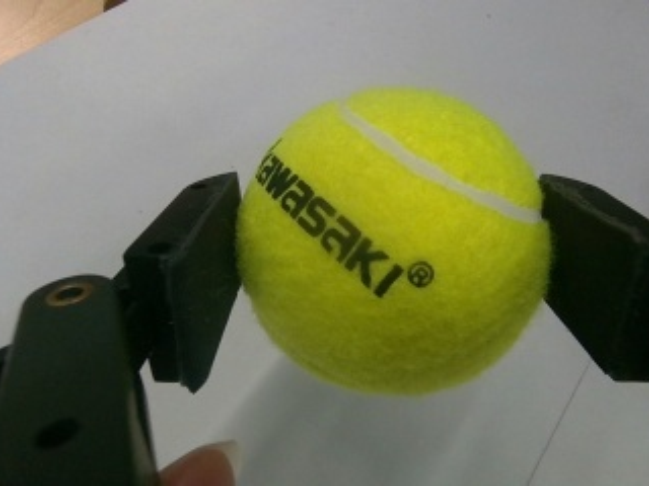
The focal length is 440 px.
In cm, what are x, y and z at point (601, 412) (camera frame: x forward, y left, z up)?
(17.2, -11.4, -7.0)

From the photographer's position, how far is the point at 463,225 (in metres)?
0.081

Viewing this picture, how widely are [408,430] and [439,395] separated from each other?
0.018 metres

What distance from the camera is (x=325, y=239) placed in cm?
8.5

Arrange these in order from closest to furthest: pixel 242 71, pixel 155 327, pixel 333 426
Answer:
pixel 155 327
pixel 333 426
pixel 242 71

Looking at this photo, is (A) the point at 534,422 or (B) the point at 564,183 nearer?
(B) the point at 564,183

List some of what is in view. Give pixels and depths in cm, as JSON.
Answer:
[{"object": "tennis ball", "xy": [394, 237], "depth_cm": 8.1}]

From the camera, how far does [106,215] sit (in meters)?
0.195

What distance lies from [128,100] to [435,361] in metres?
0.205

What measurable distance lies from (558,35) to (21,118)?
0.311 m

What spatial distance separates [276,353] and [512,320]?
0.107m

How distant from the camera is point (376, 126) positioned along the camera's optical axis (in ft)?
0.287

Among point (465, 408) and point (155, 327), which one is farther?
point (465, 408)

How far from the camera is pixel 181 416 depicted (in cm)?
16.1

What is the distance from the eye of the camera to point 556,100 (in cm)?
25.0

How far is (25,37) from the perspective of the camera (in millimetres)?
266

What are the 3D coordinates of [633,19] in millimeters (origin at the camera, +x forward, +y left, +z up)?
(292, -218, 159)

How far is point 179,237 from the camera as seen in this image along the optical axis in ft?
0.269
